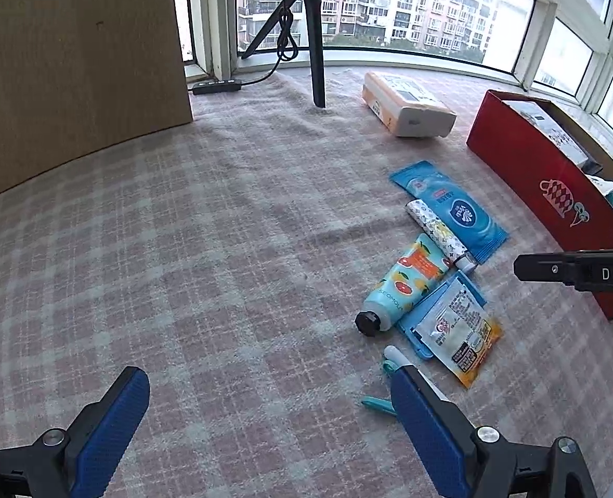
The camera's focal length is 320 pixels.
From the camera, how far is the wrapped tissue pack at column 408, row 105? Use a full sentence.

The z-distance from the camera to the wrapped tissue pack at column 408, row 105 is 33.0 cm.

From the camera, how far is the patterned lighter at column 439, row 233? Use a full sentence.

The z-distance from the camera to the patterned lighter at column 439, row 233 is 25.9 cm.

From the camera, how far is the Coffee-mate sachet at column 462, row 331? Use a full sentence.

The z-distance from the camera to the Coffee-mate sachet at column 462, row 331 is 20.6 cm.

